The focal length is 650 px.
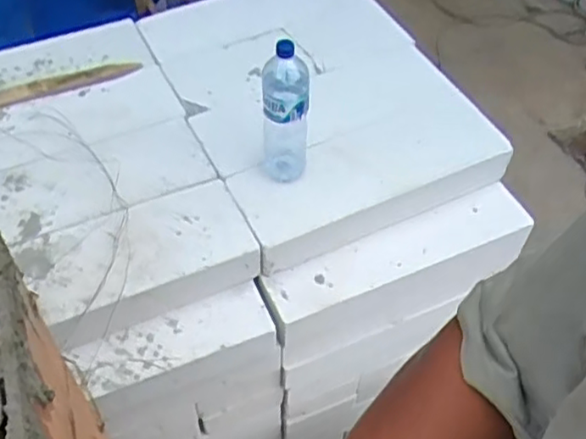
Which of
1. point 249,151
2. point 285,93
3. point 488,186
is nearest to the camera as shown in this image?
point 285,93

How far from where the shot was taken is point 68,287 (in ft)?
3.741

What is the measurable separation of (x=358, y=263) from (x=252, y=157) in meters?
0.300

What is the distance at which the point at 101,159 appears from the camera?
1.290m

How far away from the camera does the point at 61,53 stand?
1498mm

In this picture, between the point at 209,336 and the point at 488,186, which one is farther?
the point at 488,186

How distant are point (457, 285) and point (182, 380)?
2.019ft

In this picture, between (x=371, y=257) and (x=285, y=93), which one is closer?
(x=285, y=93)

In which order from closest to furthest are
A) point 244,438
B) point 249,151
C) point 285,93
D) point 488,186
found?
point 285,93, point 249,151, point 488,186, point 244,438

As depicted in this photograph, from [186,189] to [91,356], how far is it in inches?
14.12

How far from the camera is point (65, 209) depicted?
4.082ft

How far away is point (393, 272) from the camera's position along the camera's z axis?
1300 mm

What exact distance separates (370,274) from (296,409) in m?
0.453

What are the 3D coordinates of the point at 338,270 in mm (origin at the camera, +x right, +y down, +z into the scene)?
(91, 102, 1295)

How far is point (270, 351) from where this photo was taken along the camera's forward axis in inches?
50.21

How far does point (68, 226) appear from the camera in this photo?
122.4 cm

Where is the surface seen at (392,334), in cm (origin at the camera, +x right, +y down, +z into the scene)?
(22.3, 25.9, 147.5)

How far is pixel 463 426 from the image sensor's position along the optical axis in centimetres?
38.2

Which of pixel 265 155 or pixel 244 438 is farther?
pixel 244 438

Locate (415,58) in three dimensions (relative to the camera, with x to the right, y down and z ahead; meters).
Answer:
(0.276, -0.363, 1.480)

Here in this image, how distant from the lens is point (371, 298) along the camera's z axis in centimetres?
132.6

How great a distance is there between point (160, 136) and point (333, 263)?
44.6 centimetres

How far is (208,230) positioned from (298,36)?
57.3cm
